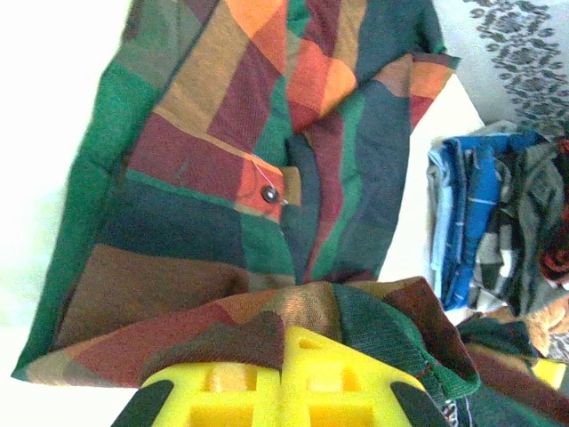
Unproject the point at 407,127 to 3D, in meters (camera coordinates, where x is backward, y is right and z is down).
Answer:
(-0.360, 0.133, -0.092)

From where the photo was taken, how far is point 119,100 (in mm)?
203

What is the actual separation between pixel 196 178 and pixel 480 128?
0.50m

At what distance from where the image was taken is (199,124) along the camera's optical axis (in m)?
0.23

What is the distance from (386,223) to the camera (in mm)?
354

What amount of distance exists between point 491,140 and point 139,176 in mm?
430

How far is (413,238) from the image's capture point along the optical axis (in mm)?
448

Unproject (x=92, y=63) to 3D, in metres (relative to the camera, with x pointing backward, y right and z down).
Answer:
(-0.199, -0.107, -0.088)

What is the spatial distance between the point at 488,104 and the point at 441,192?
0.22 metres

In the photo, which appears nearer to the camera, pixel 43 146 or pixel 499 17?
pixel 43 146

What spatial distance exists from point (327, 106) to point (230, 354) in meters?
0.26

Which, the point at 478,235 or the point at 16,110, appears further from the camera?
the point at 478,235

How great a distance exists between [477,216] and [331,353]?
0.40m

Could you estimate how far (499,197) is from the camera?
40.5cm

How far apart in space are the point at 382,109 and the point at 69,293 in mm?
298

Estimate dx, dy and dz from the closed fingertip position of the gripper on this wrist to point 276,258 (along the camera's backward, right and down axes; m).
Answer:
(-0.157, -0.003, -0.004)

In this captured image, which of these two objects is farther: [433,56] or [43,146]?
[433,56]

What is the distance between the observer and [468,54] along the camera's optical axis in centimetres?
46.4

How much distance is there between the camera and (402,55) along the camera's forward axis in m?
0.37

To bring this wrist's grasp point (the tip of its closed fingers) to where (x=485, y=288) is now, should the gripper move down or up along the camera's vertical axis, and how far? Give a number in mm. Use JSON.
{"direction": "down", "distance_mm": 54}

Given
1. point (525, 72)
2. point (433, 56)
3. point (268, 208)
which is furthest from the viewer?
point (525, 72)

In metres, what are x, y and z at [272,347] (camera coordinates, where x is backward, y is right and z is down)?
(-0.076, -0.001, 0.028)

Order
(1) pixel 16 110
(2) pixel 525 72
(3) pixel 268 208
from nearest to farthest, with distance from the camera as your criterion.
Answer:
1. (1) pixel 16 110
2. (3) pixel 268 208
3. (2) pixel 525 72

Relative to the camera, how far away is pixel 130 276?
196mm

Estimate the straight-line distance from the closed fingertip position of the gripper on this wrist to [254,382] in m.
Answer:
0.03

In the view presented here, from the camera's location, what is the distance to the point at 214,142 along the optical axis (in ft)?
0.76

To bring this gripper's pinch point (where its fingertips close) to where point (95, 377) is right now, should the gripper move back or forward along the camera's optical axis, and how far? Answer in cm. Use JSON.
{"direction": "forward", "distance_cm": 3.9}
